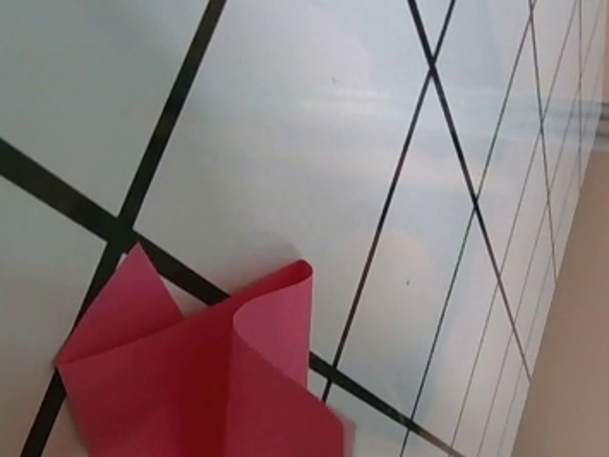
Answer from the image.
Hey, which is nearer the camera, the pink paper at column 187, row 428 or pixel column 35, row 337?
pixel column 35, row 337
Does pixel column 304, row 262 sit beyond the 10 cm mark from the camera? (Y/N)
Y
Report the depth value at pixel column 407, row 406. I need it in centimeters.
roughly 26.2 cm
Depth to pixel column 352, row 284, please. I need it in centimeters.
roughly 18.9 cm
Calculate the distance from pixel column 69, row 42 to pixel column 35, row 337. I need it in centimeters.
roughly 3.9 cm
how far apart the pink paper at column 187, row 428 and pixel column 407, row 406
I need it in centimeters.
roughly 16.4 cm
